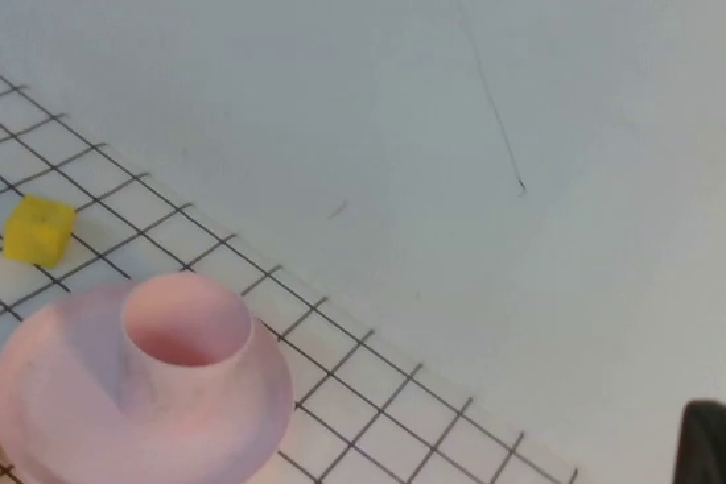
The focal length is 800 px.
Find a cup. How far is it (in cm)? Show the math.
Location: (186, 331)
Edge pixels: (184, 431), (189, 272)
Span in the image = √((189 - 184)² + (431 - 272)²) = 159 px
Real span ≈ 10.5 cm
Depth = focal length × real span / span in the image = 800 × 10.5 / 159 = 52.8 cm
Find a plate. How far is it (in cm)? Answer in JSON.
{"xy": [79, 441], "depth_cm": 50.6}
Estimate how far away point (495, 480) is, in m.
0.595
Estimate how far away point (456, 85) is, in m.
0.506
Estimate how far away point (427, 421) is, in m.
0.613
